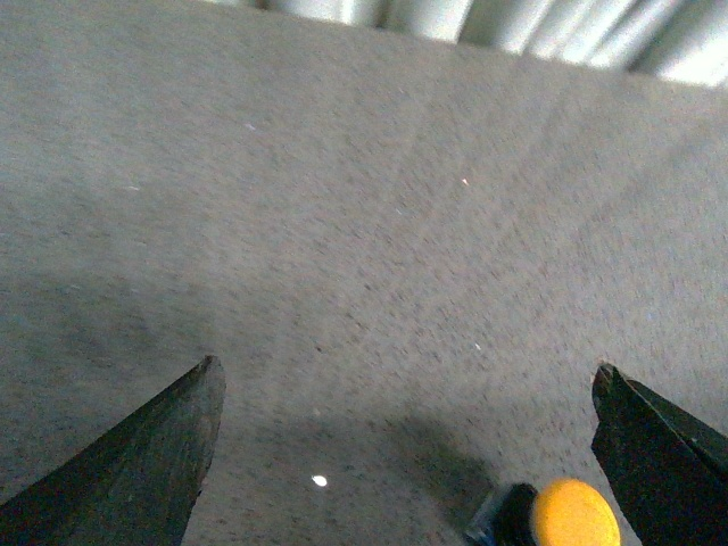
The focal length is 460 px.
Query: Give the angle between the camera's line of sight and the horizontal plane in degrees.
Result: 54
